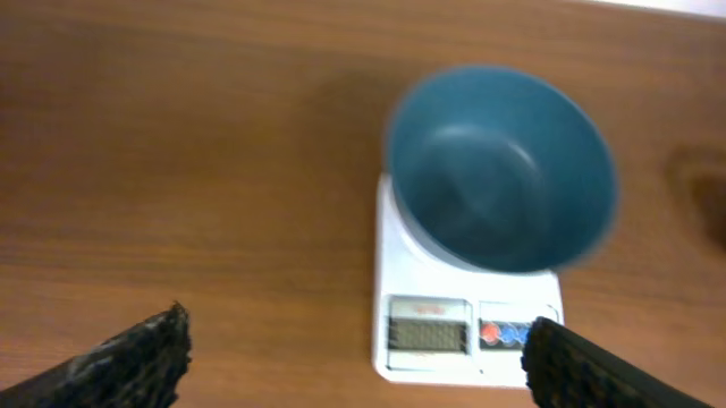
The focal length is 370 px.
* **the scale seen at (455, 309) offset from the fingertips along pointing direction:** 0.158 m
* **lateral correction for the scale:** Right
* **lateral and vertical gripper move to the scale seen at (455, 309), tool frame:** Right by 0.074 m, down by 0.135 m
